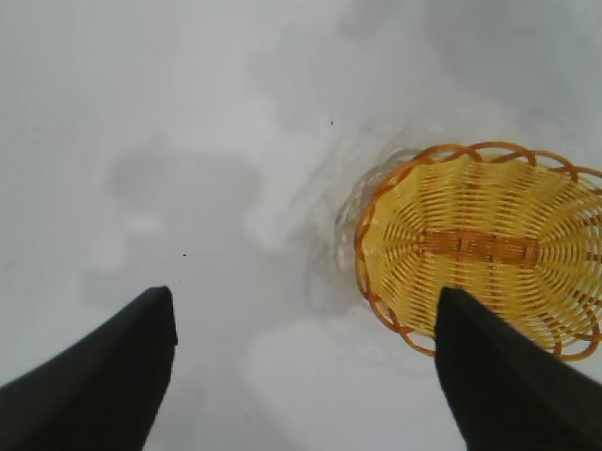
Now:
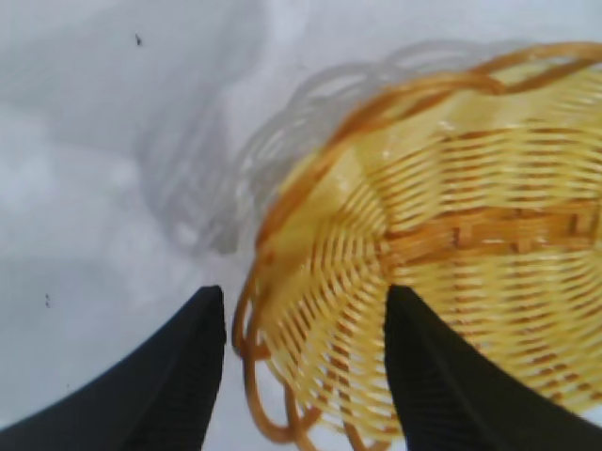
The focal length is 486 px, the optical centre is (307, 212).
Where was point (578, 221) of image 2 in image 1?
[527, 251]
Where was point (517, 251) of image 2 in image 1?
[493, 261]
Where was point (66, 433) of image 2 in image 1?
on the gripper
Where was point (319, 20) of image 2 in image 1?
[406, 129]
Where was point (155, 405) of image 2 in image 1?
on the gripper
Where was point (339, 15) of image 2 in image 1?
[415, 129]
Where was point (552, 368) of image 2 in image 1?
hidden
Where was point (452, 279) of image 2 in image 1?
[456, 267]
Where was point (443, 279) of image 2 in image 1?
[450, 266]
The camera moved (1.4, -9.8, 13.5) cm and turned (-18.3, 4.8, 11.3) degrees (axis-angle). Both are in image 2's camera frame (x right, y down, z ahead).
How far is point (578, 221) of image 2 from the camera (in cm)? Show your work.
In image 1: (527, 251)
Lens distortion: small
With the camera's turn undone = (527, 251) rotated by (18.3, -4.8, -11.3) degrees = (475, 55)
Shift in y = 55 - 221 = -166 px
Pixels from centre = 55 - 212 = -157 px
Depth = (focal length * move down - pixels from centre * move ahead) / shift = (486 * (-9.8) - (-157) * 13.5) / (-166) = (-4762.8 - (-2119.5)) / (-166) = -2643.3 / (-166) = 15.9 cm
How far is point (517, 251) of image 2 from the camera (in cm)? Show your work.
In image 1: (493, 261)
Lens distortion: small
With the camera's turn undone = (493, 261) rotated by (18.3, -4.8, -11.3) degrees = (443, 72)
Shift in y = 72 - 251 = -179 px
Pixels from centre = 72 - 212 = -140 px
Depth = (focal length * move down - pixels from centre * move ahead) / shift = (486 * (-9.8) - (-140) * 13.5) / (-179) = (-4762.8 - (-1890)) / (-179) = -2872.8 / (-179) = 16.0 cm
